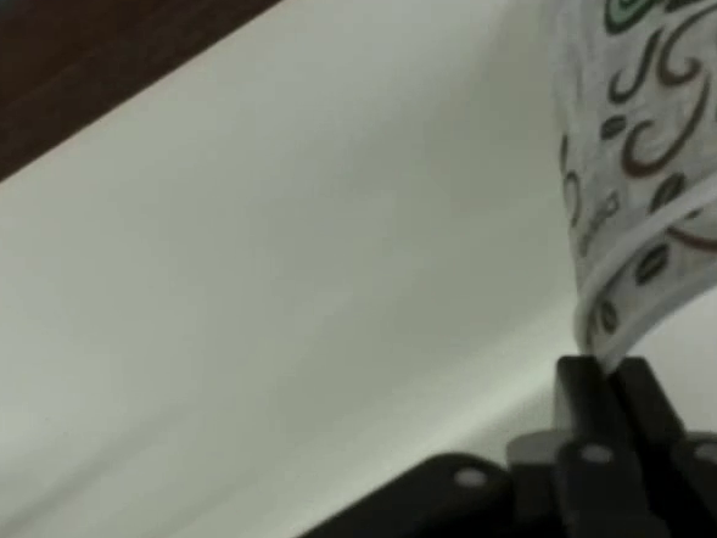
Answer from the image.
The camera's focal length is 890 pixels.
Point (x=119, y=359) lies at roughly 29.6 centimeters from the camera.
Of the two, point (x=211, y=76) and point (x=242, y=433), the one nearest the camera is point (x=211, y=76).
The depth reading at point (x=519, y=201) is 33.7 centimeters.
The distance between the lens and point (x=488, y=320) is 40.5 centimeters.
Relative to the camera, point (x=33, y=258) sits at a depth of 24.6 centimeters.
